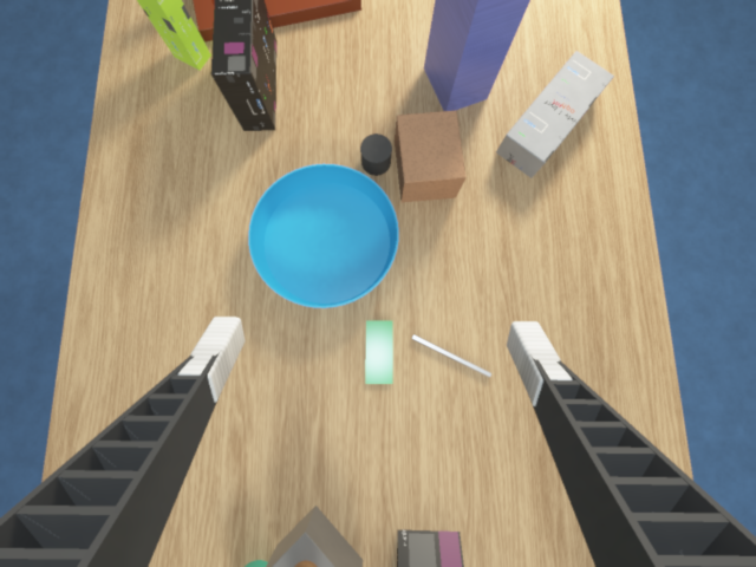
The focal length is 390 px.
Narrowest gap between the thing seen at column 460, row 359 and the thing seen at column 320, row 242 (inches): 2.4
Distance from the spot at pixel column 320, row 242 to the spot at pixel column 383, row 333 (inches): 4.4
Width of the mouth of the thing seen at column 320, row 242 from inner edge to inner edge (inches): 5.5
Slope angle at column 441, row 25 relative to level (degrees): 90
